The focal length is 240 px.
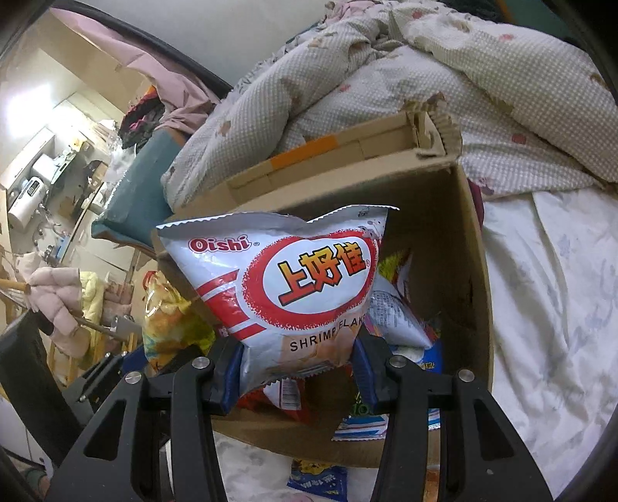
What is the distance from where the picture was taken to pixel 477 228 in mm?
97

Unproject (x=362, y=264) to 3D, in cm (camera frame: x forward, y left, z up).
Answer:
(9.9, -2.7, -0.3)

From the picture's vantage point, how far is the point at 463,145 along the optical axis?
0.237 meters

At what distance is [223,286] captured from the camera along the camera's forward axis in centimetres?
8.0

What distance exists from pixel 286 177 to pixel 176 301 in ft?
0.782

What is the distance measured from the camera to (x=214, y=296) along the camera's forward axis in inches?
3.12

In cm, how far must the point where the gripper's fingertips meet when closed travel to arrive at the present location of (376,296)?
5.9

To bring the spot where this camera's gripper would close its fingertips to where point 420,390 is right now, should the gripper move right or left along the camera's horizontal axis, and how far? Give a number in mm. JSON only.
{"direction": "right", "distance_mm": 37}

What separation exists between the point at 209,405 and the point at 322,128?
409 millimetres

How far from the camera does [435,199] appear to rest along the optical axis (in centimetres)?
14.5

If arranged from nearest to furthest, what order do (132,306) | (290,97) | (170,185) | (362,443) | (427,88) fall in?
1. (362,443)
2. (427,88)
3. (290,97)
4. (170,185)
5. (132,306)

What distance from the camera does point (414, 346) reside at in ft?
0.473

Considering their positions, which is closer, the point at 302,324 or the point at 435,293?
the point at 302,324

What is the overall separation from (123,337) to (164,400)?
1707mm

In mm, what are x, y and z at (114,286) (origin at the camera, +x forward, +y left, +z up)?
(1776, 1789, -287)

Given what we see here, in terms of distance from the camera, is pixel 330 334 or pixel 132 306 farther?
pixel 132 306

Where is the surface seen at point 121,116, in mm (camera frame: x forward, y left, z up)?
(1998, 2279, 1801)

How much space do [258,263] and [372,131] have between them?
257 mm

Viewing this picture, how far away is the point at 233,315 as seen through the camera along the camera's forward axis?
79mm

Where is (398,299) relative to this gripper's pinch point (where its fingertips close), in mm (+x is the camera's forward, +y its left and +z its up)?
(28, -69, 7)

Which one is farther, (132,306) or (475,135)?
(132,306)

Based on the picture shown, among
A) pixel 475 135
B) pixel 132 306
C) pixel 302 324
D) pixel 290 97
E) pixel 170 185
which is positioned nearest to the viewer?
pixel 302 324

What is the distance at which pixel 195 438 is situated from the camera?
44mm

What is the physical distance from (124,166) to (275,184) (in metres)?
0.751

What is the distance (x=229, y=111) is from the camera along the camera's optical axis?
35.5cm

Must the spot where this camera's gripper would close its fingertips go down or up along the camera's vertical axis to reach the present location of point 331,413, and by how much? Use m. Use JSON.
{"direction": "down", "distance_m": 0.110}

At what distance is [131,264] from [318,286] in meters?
2.840
